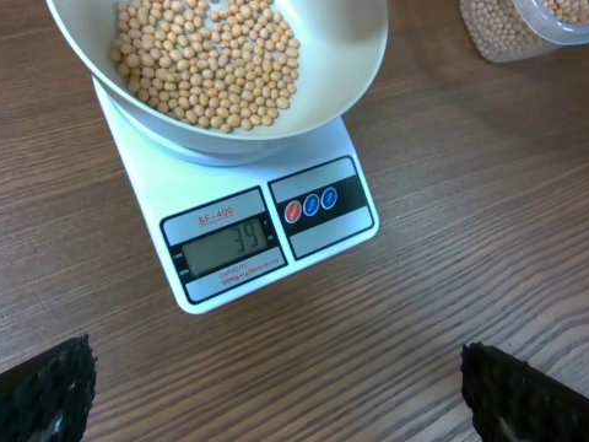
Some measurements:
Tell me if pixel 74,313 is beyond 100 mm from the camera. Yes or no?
Yes.
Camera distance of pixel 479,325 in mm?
321 mm.
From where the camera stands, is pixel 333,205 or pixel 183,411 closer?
Pixel 183,411.
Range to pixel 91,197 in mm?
245 mm.
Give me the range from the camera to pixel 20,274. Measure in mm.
225 mm.
